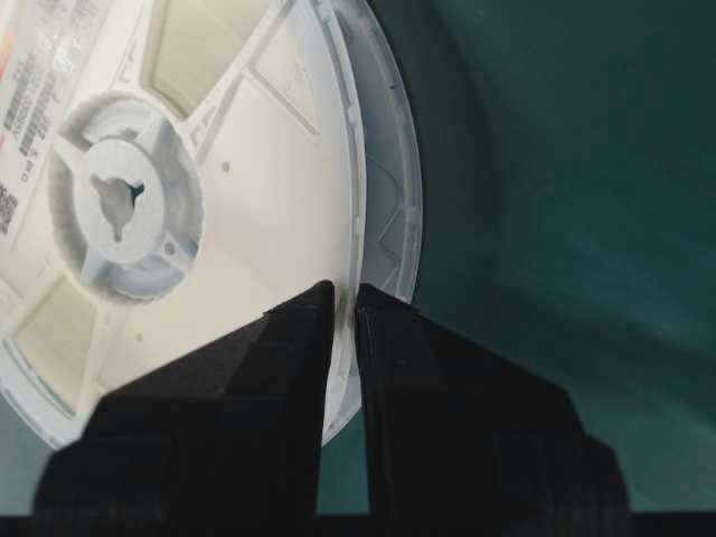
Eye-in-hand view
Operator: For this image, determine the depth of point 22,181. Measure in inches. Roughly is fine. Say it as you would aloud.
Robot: Nine inches
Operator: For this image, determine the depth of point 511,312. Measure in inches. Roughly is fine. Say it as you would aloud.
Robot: Six inches
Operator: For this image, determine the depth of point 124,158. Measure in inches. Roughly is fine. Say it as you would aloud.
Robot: Eight inches
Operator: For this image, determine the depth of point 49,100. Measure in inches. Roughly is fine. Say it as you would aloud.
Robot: Eight inches
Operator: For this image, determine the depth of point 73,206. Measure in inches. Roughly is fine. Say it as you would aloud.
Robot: Nine inches
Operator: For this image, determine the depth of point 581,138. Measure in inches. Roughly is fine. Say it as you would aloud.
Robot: Six inches
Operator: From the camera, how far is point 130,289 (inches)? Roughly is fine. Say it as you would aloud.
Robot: Eight inches
